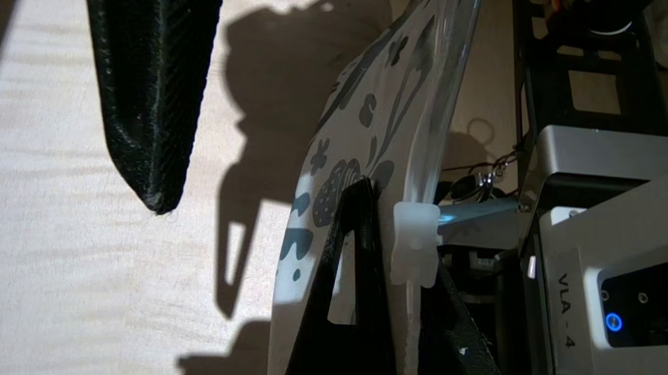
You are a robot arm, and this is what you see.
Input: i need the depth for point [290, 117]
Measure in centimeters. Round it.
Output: I'd estimate 23 cm.
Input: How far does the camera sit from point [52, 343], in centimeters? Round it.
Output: It's roughly 17 cm from the lens.
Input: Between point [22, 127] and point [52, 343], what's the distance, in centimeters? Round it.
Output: About 10 cm.
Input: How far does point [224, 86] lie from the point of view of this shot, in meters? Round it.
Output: Estimated at 0.23 m.
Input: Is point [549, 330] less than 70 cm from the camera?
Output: yes
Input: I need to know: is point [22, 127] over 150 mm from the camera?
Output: yes
